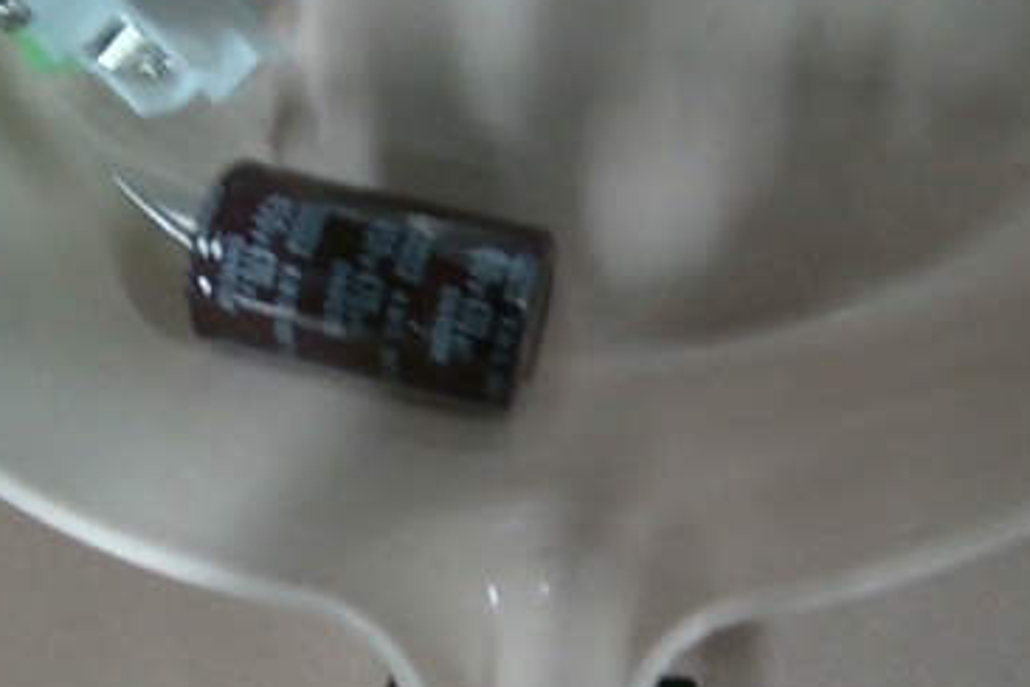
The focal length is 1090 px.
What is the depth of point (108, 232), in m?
0.170
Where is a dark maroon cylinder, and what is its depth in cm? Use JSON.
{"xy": [389, 288], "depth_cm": 15.8}
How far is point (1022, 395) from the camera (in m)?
0.146
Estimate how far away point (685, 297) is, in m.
0.176
